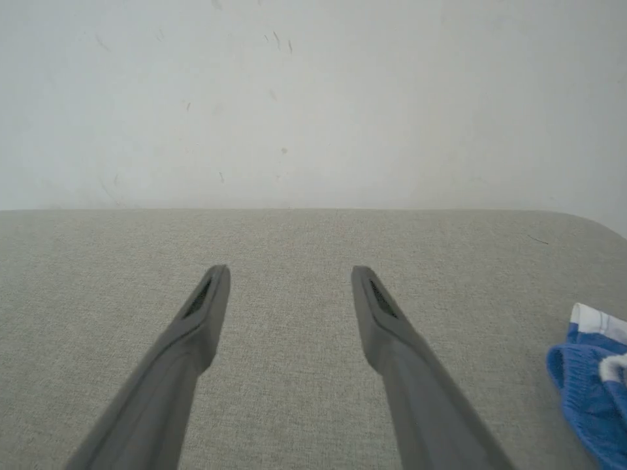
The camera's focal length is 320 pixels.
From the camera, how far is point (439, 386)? 65 mm, roughly.
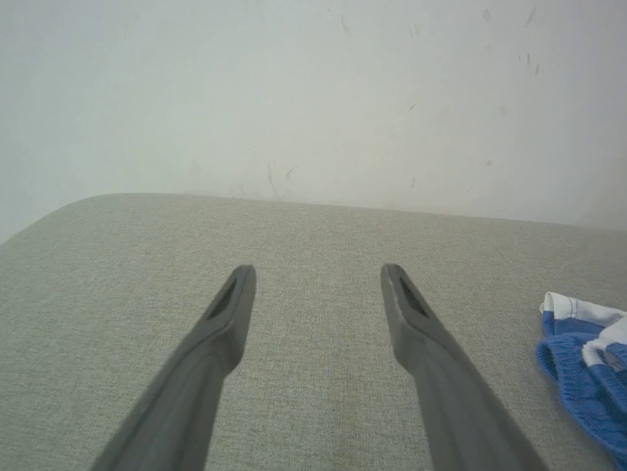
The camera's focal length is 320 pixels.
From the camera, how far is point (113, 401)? 206 mm, roughly.
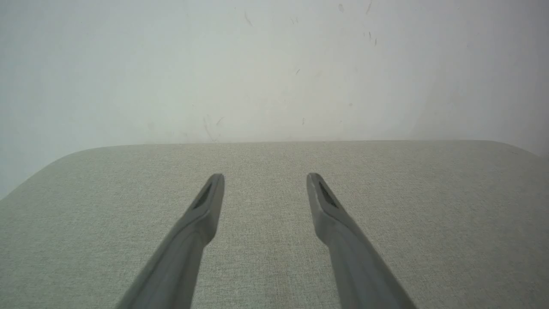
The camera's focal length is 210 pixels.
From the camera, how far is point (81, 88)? 500 mm, roughly.
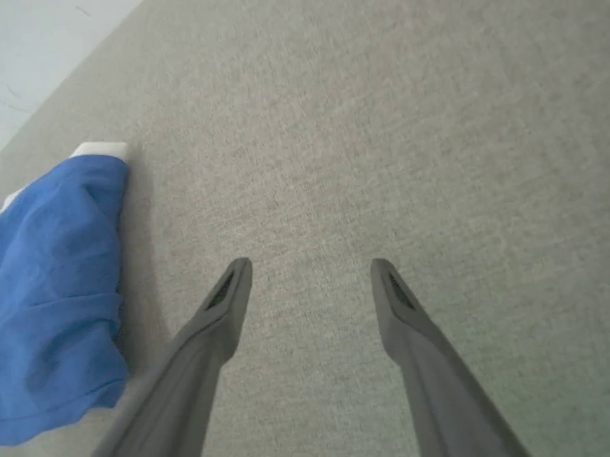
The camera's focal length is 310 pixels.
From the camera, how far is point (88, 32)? 506 mm, roughly.
